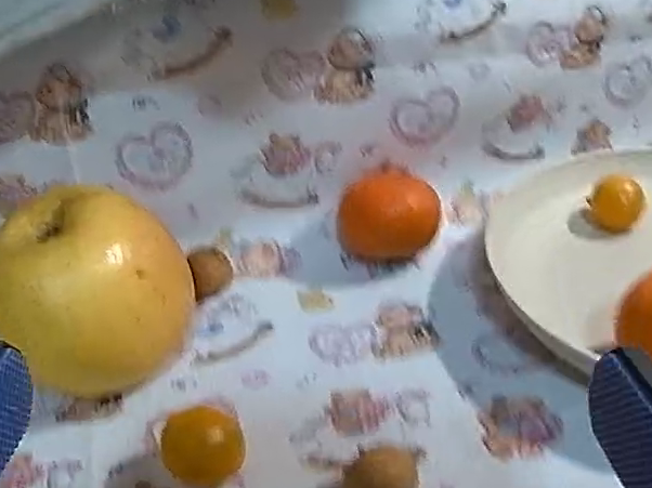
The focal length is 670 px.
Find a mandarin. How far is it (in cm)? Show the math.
Position in the image: (388, 212)
Endpoints: (341, 195), (432, 240)
Size in pixels = √((432 - 341)² + (240 - 195)²) = 102 px
Actual size ≈ 4.7 cm
Depth = focal length · actual size / size in pixels = 670 · 4.7 / 102 = 30.9 cm
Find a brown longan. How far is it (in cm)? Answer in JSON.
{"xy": [380, 483], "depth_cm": 18.0}
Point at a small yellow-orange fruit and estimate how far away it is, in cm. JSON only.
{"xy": [201, 445], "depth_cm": 19.7}
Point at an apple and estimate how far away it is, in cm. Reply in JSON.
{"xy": [85, 288], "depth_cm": 21.8}
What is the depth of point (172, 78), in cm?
28.6
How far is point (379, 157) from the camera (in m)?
0.329
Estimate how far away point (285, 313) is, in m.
0.292
